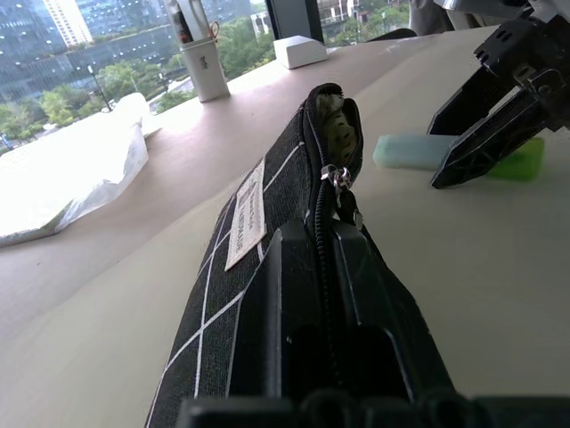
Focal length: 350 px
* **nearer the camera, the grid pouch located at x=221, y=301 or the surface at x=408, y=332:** the surface at x=408, y=332
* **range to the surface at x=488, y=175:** 20.7 cm
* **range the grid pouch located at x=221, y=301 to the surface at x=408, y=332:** 7.9 cm
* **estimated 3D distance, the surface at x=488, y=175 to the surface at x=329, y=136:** 12.6 cm
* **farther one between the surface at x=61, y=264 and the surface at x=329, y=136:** the surface at x=61, y=264
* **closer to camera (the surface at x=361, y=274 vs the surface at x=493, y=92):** the surface at x=361, y=274
